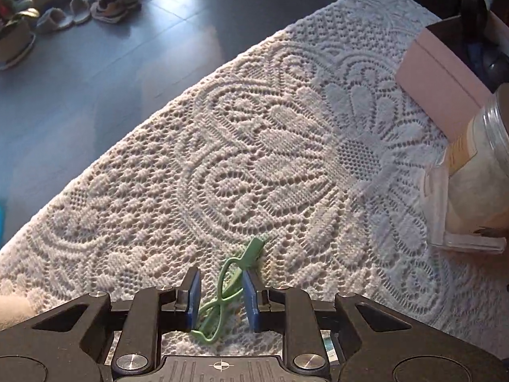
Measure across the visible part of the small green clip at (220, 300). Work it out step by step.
Physical size ≈ 7.2 cm
Edge pixels: (201, 338), (254, 237)
Size in pixels = √((254 - 201)² + (338 - 237)²) = 114 px
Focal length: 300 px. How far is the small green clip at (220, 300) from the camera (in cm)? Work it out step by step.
Distance from the camera = focal length × physical size / size in pixels = 300 × 7.2 / 114 = 18.9 cm
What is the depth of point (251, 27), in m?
1.087
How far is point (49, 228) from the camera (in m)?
0.206
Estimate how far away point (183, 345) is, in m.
0.171
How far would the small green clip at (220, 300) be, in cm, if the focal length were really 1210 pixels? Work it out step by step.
Distance from the camera = focal length × physical size / size in pixels = 1210 × 7.2 / 114 = 76.4 cm
